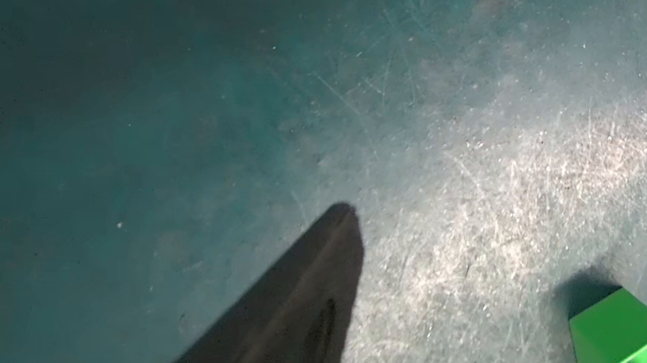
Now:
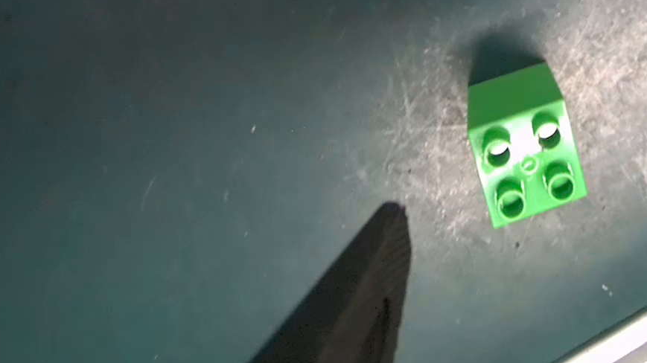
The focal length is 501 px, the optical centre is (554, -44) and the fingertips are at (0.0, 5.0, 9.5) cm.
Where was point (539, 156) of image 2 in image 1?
out of view
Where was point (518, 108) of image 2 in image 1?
[639, 340]
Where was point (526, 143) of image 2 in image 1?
out of view
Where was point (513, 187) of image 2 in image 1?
out of view
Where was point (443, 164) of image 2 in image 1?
out of view
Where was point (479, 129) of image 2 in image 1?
out of view
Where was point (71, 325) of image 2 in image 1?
out of view
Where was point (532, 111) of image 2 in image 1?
out of view
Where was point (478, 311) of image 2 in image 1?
out of view
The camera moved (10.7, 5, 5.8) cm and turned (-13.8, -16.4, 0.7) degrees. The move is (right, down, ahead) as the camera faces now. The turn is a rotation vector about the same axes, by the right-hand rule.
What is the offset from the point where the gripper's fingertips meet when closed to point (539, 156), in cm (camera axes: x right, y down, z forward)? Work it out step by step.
Same point in image 1: out of view, so can't triangulate
Depth ≈ 15.2 cm
Right of the camera ≈ -0.5 cm
Down from the camera ≈ 5.7 cm
Offset = (right, down, depth) - fingertips = (-0.5, 5.7, 15.2) - (0.0, 5.0, 9.5) = (-0.5, 0.7, 5.7) cm
Between the fingers? no
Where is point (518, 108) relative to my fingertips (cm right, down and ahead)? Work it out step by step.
Same point in image 1: (639, 340)
Lens distortion: small
Corrected for the turn = (639, 340) rotated by (13.8, 16.4, -0.7) degrees = (779, 197)
Shift in x = 779 - 518 = 261 px
Pixels from centre = 779 - 554 = 225 px
Depth = (focal length * move right - pixels from centre * move ahead) / shift = (501 * 10.7 - 225 * 5.8) / 261 = (5360.7 - 1305) / 261 = 4055.7 / 261 = 15.5 cm
Right of the camera ≈ -1.1 cm
Down from the camera ≈ 4.5 cm
Offset = (right, down, depth) - fingertips = (-1.1, 4.5, 15.5) - (0.0, 5.0, 9.5) = (-1.1, -0.5, 6.0) cm
Between the fingers? no
